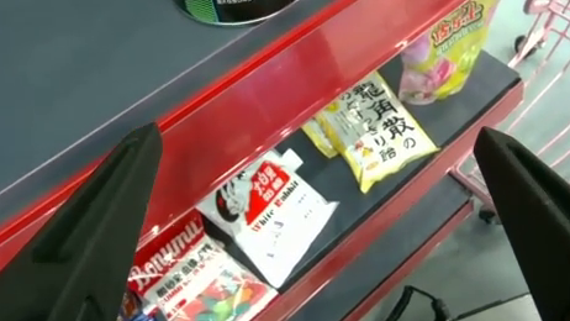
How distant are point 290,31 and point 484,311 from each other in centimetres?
99.0

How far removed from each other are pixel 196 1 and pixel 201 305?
0.424 metres

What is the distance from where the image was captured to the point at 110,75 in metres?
0.159

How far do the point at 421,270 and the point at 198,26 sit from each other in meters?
0.966

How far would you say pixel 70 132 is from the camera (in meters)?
0.148

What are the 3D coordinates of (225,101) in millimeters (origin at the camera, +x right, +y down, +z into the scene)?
(-23, -23, 159)

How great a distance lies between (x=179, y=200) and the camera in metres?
0.163

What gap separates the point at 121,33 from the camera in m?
0.172

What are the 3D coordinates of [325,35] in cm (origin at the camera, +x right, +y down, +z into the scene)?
(1.7, -5.2, 17.0)

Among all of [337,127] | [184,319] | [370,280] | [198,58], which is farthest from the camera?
[370,280]

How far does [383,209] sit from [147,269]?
1.060ft

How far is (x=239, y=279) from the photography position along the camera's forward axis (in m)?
0.516

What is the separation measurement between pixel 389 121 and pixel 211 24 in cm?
47.1

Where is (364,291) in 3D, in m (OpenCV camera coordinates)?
(0.179, 0.295, 0.910)

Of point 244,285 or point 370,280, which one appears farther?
point 370,280

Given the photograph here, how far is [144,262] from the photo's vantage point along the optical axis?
51.2 cm

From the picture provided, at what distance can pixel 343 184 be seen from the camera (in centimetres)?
58.2

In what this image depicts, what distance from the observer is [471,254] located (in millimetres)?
1008

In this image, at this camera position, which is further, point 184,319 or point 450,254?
point 450,254

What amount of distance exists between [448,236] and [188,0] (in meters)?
1.013

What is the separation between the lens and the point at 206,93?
0.514ft

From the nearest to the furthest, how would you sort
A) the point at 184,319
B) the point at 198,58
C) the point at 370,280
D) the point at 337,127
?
the point at 198,58 → the point at 184,319 → the point at 337,127 → the point at 370,280

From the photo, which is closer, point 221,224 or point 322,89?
point 322,89
